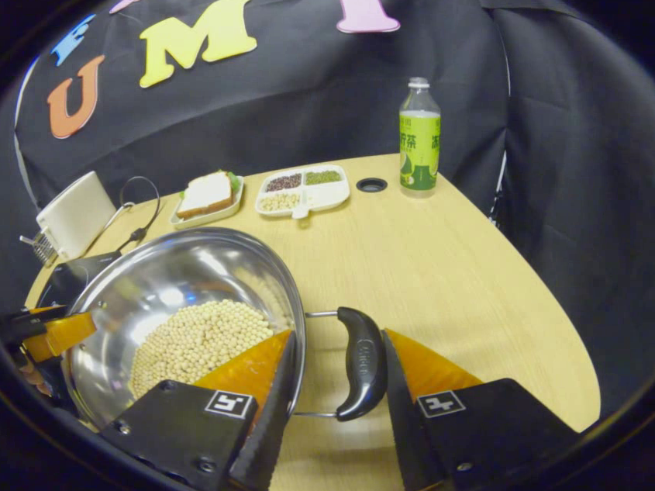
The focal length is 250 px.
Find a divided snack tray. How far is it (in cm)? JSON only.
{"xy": [320, 197], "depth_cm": 39.8}
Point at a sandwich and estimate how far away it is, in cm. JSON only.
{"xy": [210, 193], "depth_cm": 42.3}
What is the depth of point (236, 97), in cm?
52.4
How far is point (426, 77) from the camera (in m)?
0.53
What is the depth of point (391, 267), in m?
0.27
